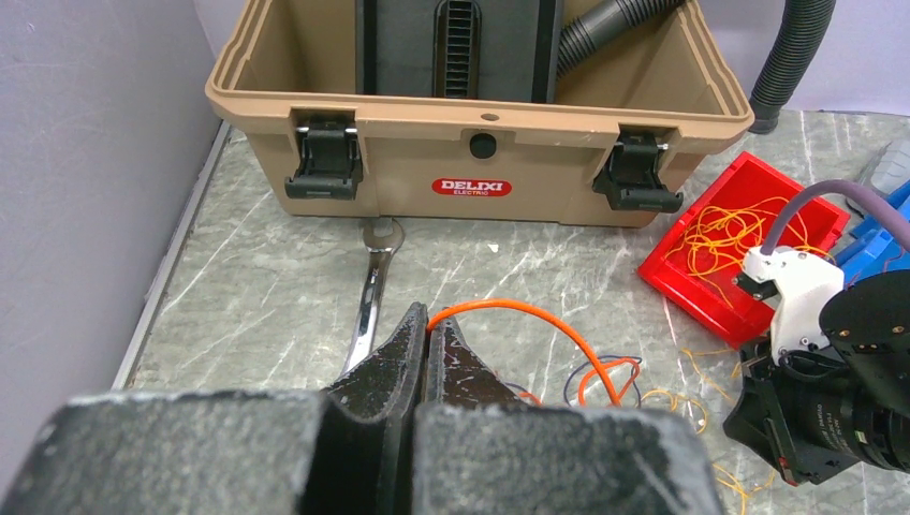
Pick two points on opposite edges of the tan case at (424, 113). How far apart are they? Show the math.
Actual span: about 42.5 cm
Endpoints: (219, 113), (751, 113)
Span in the image = 751 - 219 = 532 px
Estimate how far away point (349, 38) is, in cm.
53.7
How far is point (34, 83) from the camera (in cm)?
34.6
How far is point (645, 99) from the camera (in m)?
0.541
